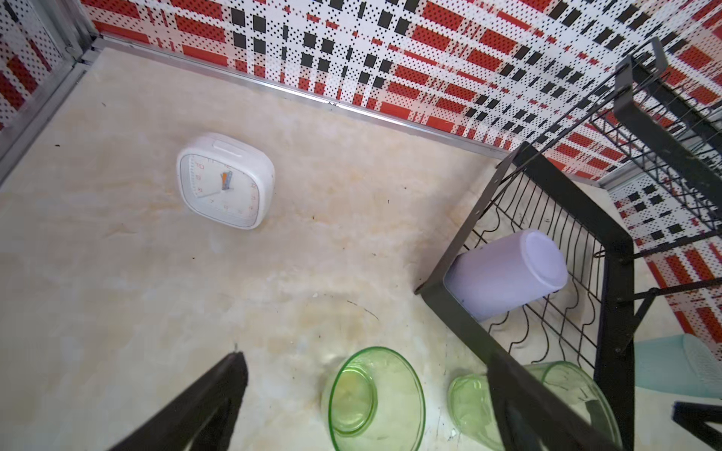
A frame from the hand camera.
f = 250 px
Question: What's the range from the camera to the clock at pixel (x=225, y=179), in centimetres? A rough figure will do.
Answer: 27 cm or so.

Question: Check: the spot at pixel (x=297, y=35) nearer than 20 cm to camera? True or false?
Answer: false

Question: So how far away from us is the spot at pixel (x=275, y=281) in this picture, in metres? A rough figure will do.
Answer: It's roughly 0.30 m from the lens.

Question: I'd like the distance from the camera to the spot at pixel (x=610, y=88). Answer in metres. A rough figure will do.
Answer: Its depth is about 0.52 m.

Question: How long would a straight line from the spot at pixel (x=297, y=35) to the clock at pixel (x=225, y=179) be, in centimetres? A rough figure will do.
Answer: I get 30 cm.

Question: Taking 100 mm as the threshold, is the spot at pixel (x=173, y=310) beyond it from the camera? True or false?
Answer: true

